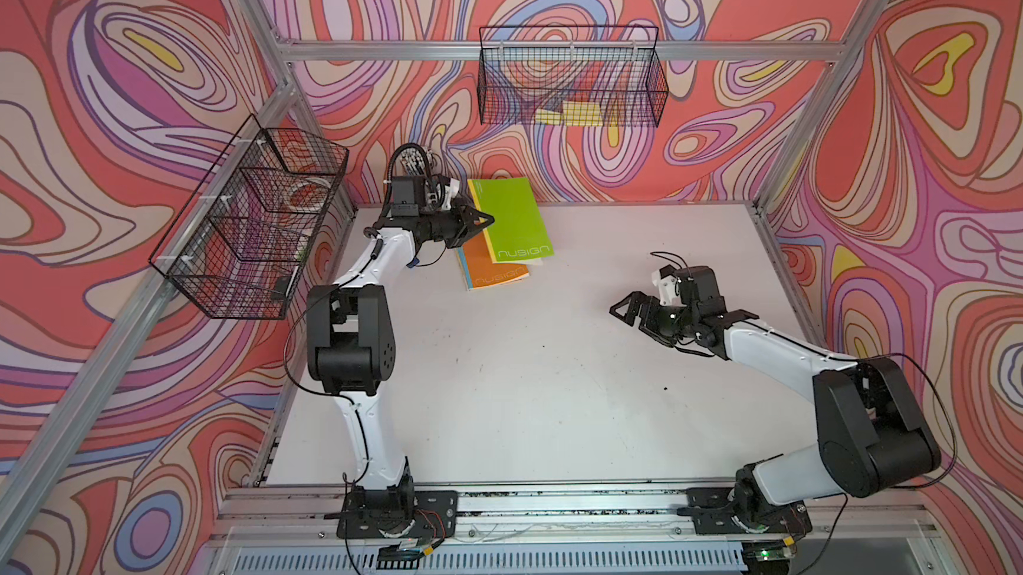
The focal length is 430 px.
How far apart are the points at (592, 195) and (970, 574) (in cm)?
101.5
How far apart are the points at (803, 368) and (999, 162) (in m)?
0.453
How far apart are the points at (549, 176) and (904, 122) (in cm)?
75.2
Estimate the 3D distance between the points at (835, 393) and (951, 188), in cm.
49.6
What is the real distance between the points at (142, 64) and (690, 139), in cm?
107.6
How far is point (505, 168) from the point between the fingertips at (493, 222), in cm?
29.4
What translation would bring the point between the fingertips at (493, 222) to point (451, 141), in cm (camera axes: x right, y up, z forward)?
-12.5, 21.6, 17.5
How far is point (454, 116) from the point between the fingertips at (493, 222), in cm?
31.6
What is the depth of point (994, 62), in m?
0.631
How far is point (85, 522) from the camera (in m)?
0.531
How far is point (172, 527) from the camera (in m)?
0.654
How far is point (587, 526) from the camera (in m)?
0.740
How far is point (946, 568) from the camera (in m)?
0.712
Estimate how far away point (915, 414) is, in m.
0.456
